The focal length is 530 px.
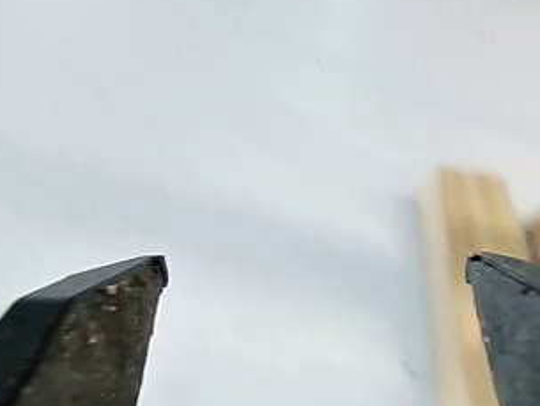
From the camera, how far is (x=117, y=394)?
8.0 cm

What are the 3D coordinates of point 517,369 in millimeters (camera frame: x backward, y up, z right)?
(-77, -25, 37)

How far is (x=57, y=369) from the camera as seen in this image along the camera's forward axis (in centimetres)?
6.4

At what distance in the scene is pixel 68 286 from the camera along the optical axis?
0.263ft

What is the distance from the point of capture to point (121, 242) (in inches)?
7.72

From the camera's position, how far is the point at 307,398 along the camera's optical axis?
164 millimetres

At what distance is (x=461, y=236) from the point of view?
20.7 cm

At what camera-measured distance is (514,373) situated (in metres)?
0.079

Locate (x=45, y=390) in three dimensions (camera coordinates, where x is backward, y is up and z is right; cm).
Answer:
(-6.1, -2.1, -2.5)

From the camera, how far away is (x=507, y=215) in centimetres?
22.5

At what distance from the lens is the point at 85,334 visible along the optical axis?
0.234ft

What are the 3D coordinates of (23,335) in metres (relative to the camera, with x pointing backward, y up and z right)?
(-0.065, -0.016, -0.029)
